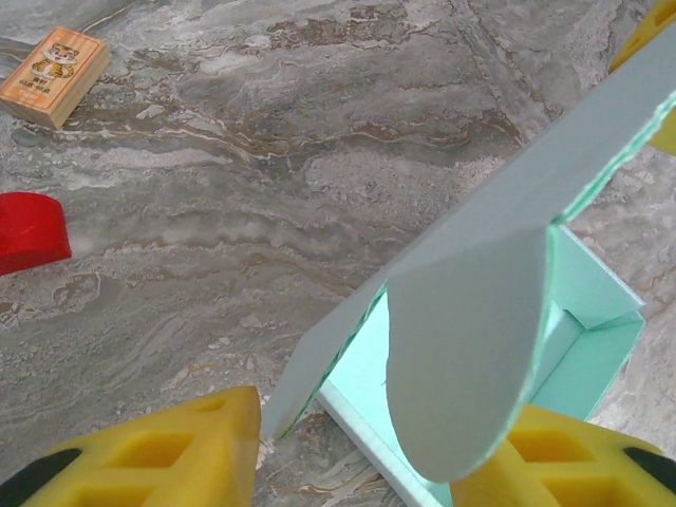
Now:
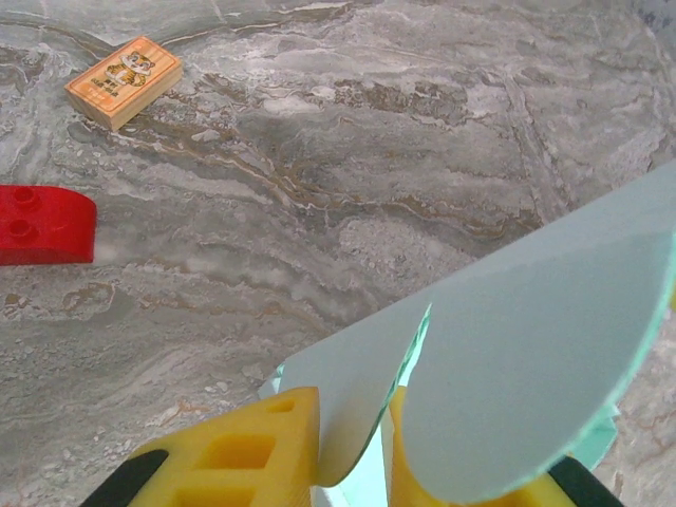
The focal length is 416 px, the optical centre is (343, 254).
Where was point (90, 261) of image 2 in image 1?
[68, 256]
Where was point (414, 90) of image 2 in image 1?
[350, 17]
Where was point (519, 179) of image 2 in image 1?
[476, 80]
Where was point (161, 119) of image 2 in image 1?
[101, 106]
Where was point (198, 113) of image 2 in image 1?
[136, 92]
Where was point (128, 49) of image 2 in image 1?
[47, 42]
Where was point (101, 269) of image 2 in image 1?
[82, 261]
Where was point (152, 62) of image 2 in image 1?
[75, 50]
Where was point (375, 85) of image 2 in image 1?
[309, 21]
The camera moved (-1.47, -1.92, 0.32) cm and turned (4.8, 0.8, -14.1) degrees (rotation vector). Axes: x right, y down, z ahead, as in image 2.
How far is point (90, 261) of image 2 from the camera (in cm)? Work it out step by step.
Match in image 1: (68, 256)
Lens distortion: small
Corrected for the turn = (68, 256) rotated by (-4.8, -0.8, 14.1) degrees = (64, 222)
Shift in y = 222 − 261 = -39 px
Pixels from centre = 222 − 254 = -32 px
Depth = (focal length × move down − pixels from centre × move ahead) ÷ shift = (416 × (-1.92) − (-32) × 0.32) ÷ (-39) = (-798.72 − (-10.24)) ÷ (-39) = -788.48 ÷ (-39) = 20.2 cm
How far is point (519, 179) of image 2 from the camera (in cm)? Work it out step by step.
Match in image 1: (476, 80)
Lens distortion: small
Corrected for the turn = (476, 80) rotated by (-4.8, -0.8, 14.1) degrees = (499, 155)
Shift in y = 155 − 179 = -24 px
Pixels from centre = 155 − 254 = -99 px
Depth = (focal length × move down − pixels from centre × move ahead) ÷ shift = (416 × (-1.92) − (-99) × 0.32) ÷ (-24) = (-798.72 − (-31.68)) ÷ (-24) = -767.04 ÷ (-24) = 32.0 cm
